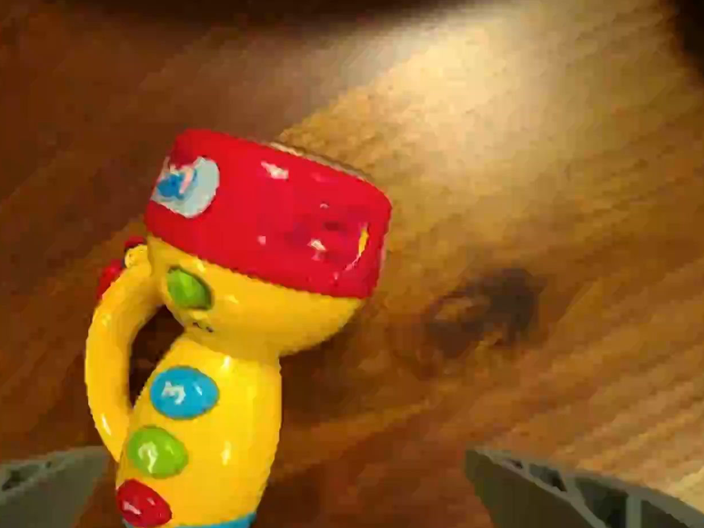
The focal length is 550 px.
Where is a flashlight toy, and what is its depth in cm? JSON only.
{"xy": [226, 340], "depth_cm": 16.9}
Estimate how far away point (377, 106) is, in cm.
21.7
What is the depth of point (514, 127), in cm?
21.1
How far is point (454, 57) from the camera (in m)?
0.213
